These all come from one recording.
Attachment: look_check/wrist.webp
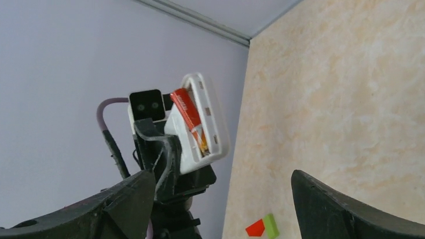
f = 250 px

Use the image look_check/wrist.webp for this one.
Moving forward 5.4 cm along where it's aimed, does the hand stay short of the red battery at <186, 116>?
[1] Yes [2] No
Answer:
2
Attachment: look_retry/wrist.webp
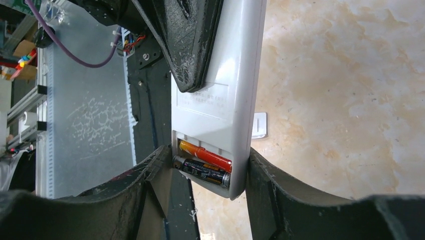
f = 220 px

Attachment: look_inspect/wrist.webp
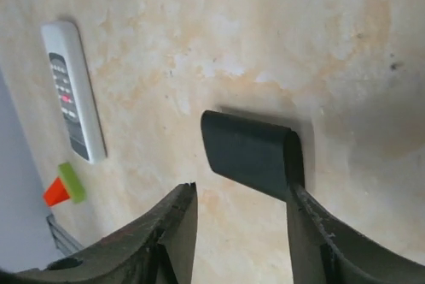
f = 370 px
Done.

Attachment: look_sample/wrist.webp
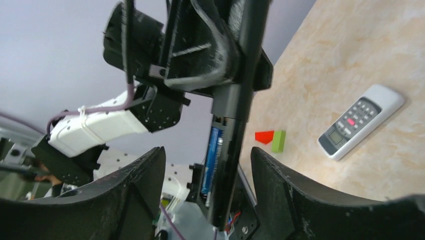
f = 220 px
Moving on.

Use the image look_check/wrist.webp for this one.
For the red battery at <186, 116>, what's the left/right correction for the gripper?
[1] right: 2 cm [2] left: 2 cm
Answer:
2
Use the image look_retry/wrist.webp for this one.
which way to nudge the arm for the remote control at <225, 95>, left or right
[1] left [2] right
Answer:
2
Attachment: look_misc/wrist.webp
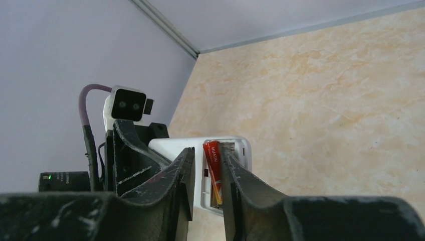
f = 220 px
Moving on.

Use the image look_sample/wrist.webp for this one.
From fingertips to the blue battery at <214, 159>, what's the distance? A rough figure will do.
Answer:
2 cm
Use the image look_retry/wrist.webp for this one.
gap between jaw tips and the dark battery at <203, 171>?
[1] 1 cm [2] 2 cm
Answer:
2
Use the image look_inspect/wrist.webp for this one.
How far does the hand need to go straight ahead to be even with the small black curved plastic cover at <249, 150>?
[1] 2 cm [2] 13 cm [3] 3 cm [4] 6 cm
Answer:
3
